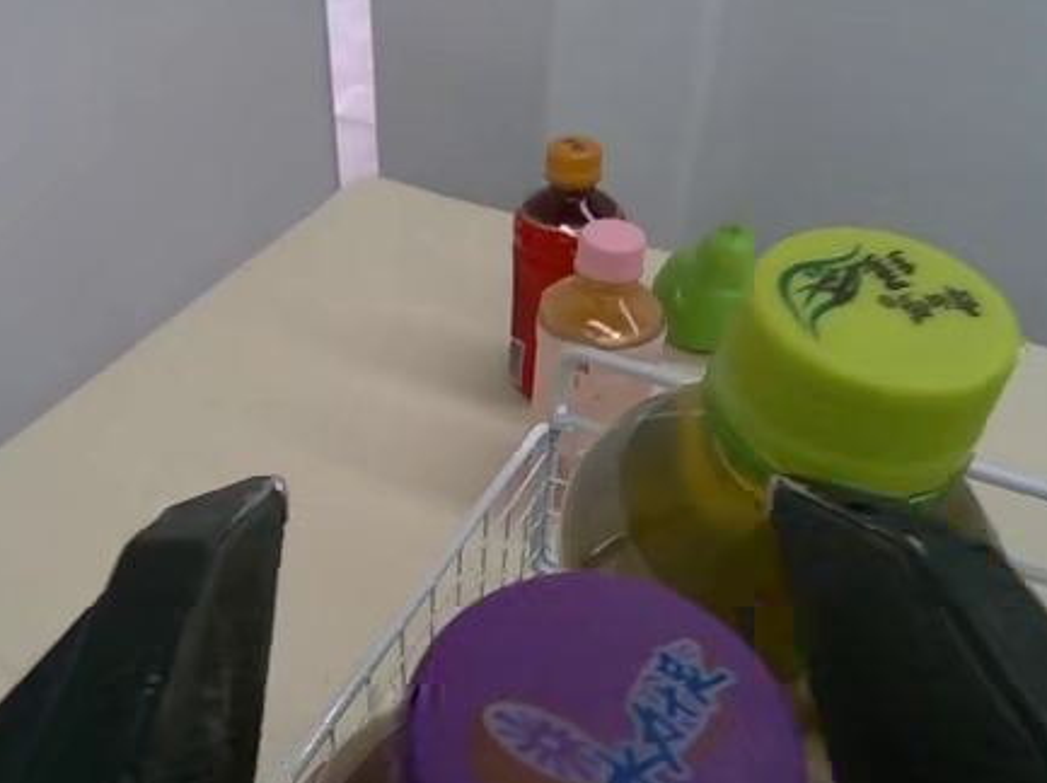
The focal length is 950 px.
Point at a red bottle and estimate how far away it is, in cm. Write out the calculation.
Location: (550, 221)
Edge pixels: (510, 344), (601, 149)
Apparent size = √((601 − 510)² + (344 − 149)²) = 215 px
True size ≈ 11.7 cm
Depth = focal length × true size / apparent size = 950 × 11.7 / 215 = 51.7 cm
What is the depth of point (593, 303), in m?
0.437
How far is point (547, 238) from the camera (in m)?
0.489
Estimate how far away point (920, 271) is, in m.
0.102
